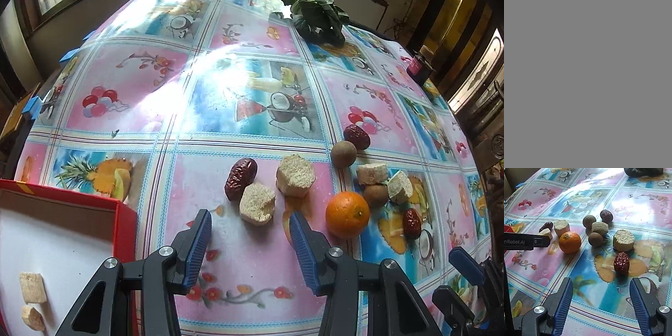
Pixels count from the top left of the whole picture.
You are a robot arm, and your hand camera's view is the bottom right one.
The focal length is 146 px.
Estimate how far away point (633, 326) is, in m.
0.131
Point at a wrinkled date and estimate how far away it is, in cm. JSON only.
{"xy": [621, 262], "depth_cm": 17.3}
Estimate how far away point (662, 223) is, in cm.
22.5
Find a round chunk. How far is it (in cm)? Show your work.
Location: (623, 240)
Endpoints: (613, 238), (634, 243)
Size in the image = sqrt((634 - 613)**2 + (243 - 238)**2) = 22 px
Real size ~ 3.0 cm
Distance from the camera = focal length * real size / size in the image = 146 * 3.0 / 22 = 19.9 cm
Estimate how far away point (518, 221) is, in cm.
33.9
